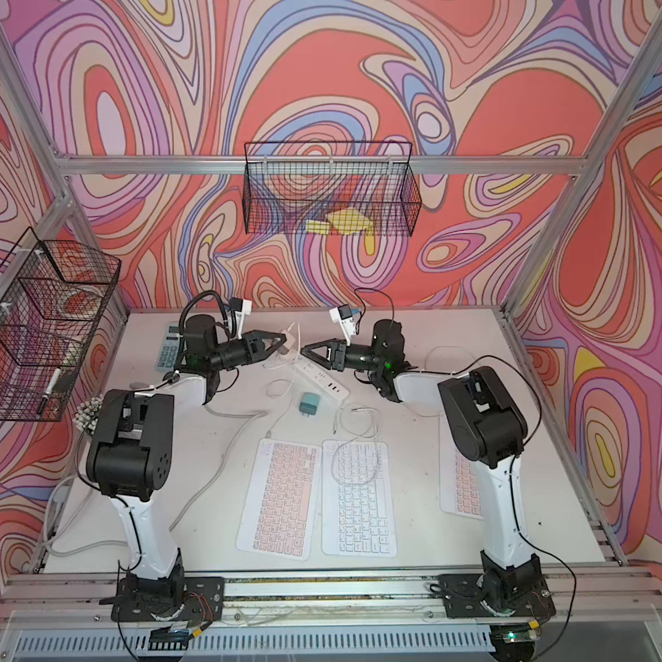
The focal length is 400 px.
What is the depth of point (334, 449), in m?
0.936
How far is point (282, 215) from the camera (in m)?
1.033
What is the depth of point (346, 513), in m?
0.846
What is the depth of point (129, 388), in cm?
102.9
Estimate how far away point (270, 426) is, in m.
0.983
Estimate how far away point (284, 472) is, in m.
0.907
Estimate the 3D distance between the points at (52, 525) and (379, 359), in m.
0.790
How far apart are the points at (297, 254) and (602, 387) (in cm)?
79.4
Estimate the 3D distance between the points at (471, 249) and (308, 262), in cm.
45.4
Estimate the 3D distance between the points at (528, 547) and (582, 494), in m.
0.368
